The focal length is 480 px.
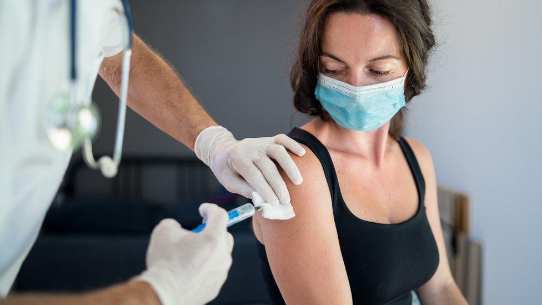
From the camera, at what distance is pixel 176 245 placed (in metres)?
0.69

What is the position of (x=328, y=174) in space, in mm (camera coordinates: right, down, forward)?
(135, 51, 1119)

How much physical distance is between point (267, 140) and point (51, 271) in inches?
93.2

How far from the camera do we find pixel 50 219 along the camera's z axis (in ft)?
10.7

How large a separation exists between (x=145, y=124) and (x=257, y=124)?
0.97 m

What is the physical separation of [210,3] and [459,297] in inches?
129

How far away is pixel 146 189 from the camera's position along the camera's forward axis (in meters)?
4.19

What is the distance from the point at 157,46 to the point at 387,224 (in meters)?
3.24

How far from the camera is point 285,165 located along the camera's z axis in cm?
101

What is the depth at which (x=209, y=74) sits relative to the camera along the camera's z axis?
401 centimetres

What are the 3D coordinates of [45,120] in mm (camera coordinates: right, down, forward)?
(-336, -48, 710)

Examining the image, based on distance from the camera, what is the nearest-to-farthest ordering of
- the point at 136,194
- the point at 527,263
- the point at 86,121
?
the point at 86,121 < the point at 527,263 < the point at 136,194

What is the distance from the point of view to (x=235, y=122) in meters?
4.04

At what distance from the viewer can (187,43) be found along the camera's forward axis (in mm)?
3996

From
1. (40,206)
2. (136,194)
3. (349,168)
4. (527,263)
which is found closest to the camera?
(40,206)

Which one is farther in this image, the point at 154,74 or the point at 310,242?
the point at 154,74

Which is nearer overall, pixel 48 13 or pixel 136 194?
pixel 48 13

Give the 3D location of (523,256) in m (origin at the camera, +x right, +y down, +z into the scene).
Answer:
(0.94, 0.39, 1.77)

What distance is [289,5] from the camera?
3.91m

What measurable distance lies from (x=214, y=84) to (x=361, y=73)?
2.99 m

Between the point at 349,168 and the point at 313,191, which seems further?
the point at 349,168

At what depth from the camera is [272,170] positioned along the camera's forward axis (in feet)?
3.33

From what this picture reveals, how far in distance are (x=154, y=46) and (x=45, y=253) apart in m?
1.87
